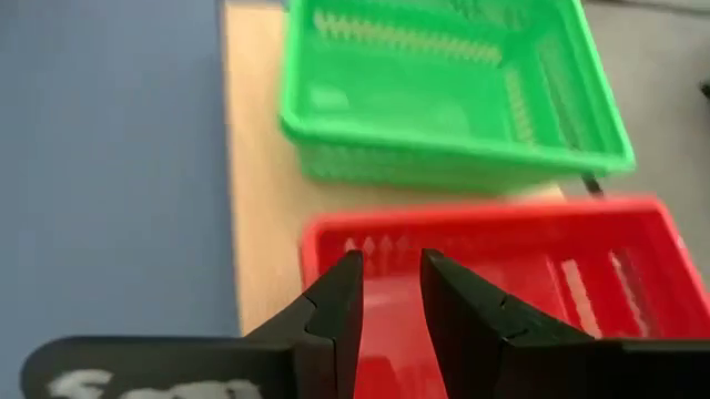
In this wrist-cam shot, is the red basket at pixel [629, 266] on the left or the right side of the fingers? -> Easy: right.
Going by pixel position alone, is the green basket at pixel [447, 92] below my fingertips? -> No.
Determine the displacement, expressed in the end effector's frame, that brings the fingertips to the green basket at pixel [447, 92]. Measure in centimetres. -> Move the gripper 4.2 centimetres right, 4.0 centimetres up and 12.7 centimetres forward.
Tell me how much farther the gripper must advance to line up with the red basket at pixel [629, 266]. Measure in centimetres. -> 2.9 centimetres from the fingertips.
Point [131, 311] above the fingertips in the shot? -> No.
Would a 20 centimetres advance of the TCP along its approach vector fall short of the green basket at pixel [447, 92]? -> no
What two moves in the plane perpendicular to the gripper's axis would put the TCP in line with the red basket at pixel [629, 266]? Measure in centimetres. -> To center the red basket at pixel [629, 266] on the tool axis, the gripper moves 9.8 centimetres right and 2.0 centimetres down.
